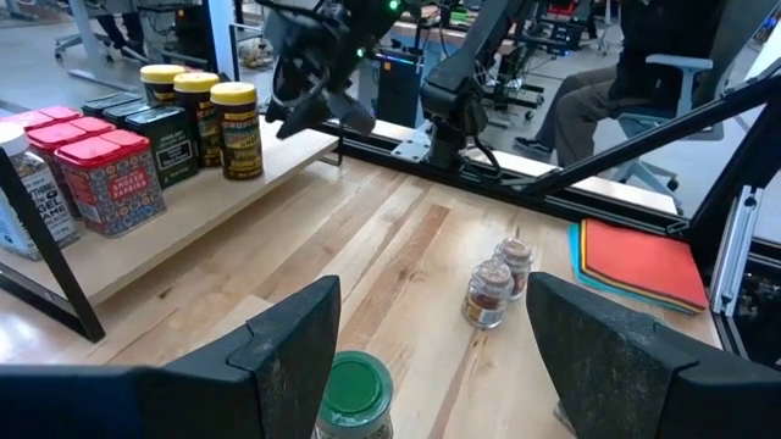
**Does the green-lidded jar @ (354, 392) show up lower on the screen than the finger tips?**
Yes.

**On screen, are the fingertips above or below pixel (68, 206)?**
Below.

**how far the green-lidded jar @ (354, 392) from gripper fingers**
12.1 centimeters.

